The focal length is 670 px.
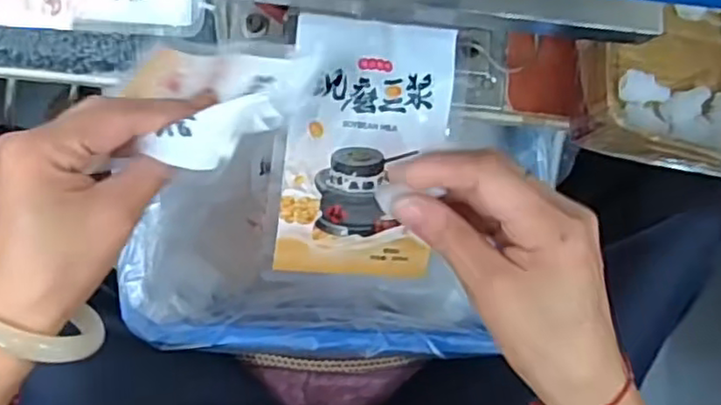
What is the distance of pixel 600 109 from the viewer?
40.7 centimetres

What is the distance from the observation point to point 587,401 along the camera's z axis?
30.2 cm

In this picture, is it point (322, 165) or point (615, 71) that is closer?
point (322, 165)

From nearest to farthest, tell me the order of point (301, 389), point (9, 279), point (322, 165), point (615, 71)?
point (9, 279), point (322, 165), point (615, 71), point (301, 389)

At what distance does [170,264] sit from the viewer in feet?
1.857

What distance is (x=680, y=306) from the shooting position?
626mm

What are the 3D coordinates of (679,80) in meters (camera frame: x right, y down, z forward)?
(0.214, -0.082, 0.457)

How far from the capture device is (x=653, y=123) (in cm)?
44.5

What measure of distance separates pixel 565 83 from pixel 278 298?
36.0 centimetres

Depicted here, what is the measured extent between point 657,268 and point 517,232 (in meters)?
0.390

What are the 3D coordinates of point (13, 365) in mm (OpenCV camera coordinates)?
(-154, 72, 297)

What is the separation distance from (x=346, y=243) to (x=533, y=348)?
134 millimetres

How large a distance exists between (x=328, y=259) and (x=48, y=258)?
6.40 inches

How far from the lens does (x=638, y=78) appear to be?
1.448 feet

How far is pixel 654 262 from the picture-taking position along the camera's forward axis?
2.051 feet

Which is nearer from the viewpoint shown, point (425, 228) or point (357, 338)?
point (425, 228)

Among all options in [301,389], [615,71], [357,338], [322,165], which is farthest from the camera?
[301,389]

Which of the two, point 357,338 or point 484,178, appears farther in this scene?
point 357,338

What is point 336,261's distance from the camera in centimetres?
40.1

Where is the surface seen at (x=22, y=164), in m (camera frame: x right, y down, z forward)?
(-0.142, -0.016, 0.277)

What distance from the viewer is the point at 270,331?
1.865 feet

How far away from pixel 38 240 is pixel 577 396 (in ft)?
0.797

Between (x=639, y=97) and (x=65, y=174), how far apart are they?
0.352m
